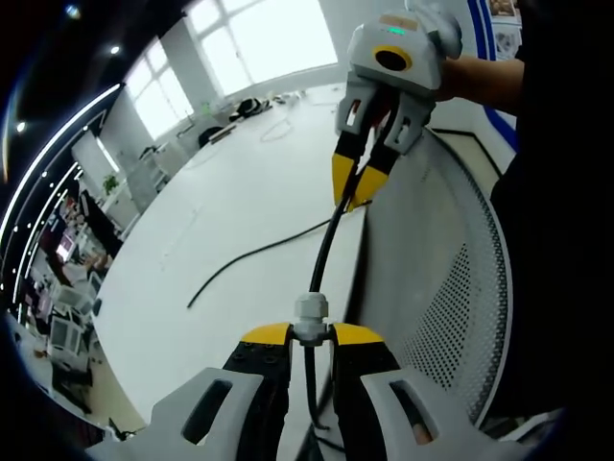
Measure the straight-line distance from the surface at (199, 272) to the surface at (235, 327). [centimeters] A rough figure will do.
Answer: Roughly 20 centimeters.
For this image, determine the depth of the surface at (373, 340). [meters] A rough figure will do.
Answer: Roughly 0.08 meters.
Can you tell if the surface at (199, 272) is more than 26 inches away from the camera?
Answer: No.
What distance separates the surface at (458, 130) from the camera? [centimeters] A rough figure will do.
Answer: Roughly 169 centimeters.
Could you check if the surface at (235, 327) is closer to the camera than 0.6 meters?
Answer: Yes.
